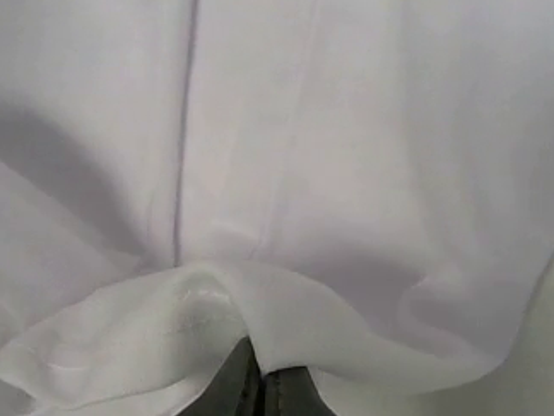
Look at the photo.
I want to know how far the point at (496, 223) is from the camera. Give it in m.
I'd estimate 0.193 m.
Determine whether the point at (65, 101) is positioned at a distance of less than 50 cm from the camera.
Yes
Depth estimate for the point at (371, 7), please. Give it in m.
It's about 0.197 m away.
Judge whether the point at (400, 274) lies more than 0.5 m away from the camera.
No
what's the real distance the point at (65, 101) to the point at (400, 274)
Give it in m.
approx 0.141 m
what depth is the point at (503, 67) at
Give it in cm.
The point at (503, 67) sits about 18.3 cm away.
